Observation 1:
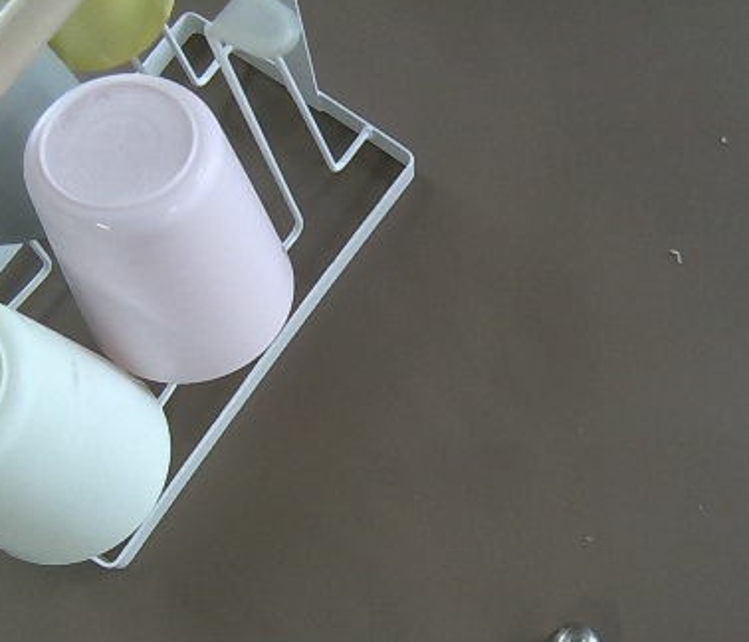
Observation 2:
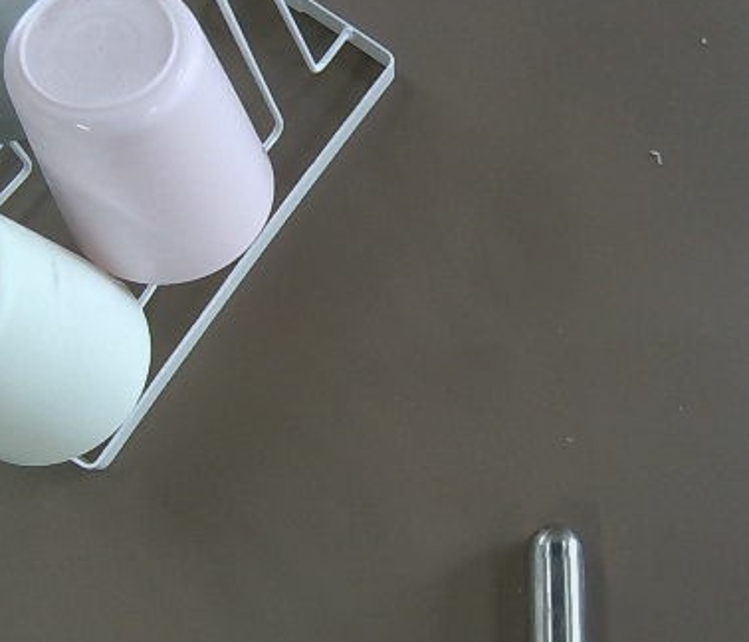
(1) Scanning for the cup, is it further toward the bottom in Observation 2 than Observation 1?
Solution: no
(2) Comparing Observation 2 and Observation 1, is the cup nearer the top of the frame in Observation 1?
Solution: no
